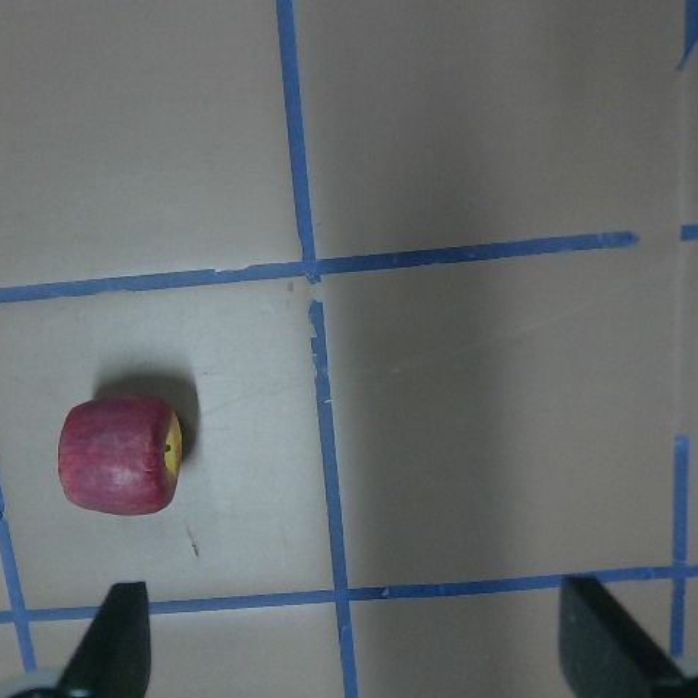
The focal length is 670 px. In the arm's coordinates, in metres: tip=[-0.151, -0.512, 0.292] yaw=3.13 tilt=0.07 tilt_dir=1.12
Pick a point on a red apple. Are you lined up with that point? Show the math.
Red apple: at (121, 442)
Where the gripper would land: (331, 360)
Offset right in the image ≈ -0.129 m
Offset up in the image ≈ -0.036 m
Image right, in the arm's axes = (cos(yaw), sin(yaw)) = (cos(3.13), sin(3.13)) = (-1.000, 0.012)
Image up, in the arm's axes = (-sin(yaw), cos(yaw)) = (-0.012, -1.000)
Move = offset right × image right + offset up × image up = -0.129 × (-1.000, 0.012) + (-0.036) × (-0.012, -1.000) = (0.129, 0.034) m
Target = tip + move = (-0.151, -0.512) + (0.129, 0.034) = (-0.022, -0.478) m
Length of the move = √(0.129² + 0.034²) = 0.133 m
Lined up (within 0.02 m)? 0.133 ≥ 0.02, so no
